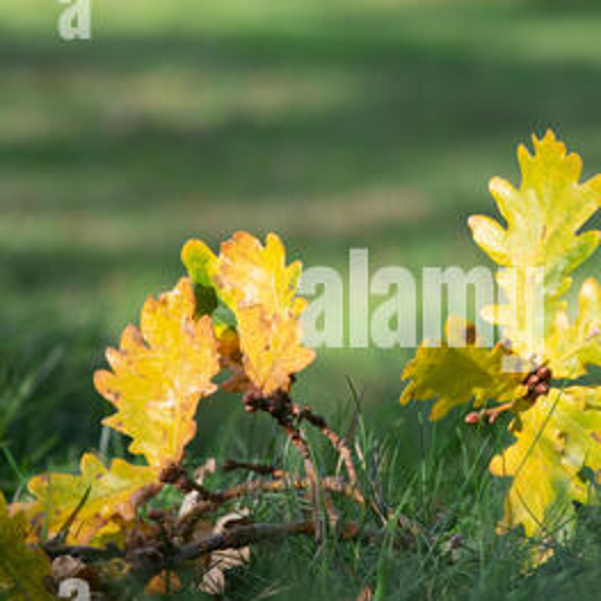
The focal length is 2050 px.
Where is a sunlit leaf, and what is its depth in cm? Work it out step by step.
Pixel: (538, 238)
Edges: (515, 350), (558, 140)
Span in pixels = √((558 - 515)² + (350 - 140)²) = 214 px
True span ≈ 9.2 cm
Depth = focal length · true span / span in pixels = 2050 · 9.2 / 214 = 88.1 cm
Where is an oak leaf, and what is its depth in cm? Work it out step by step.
Pixel: (161, 375)
Edges: (147, 460), (181, 279)
Span in pixels = √((181 - 147)² + (460 - 279)²) = 184 px
True span ≈ 7.7 cm
Depth = focal length · true span / span in pixels = 2050 · 7.7 / 184 = 85.8 cm
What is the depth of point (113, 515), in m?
0.87
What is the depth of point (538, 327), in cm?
88.0
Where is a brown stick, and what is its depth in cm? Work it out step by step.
Pixel: (330, 437)
Edges: (293, 403), (355, 483)
Span in pixels = √((355 - 293)² + (483 - 403)²) = 101 px
True span ≈ 4.3 cm
Depth = focal length · true span / span in pixels = 2050 · 4.3 / 101 = 87.3 cm
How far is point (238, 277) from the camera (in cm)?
87.3
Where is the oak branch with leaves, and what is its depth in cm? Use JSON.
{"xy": [158, 430], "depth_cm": 86.7}
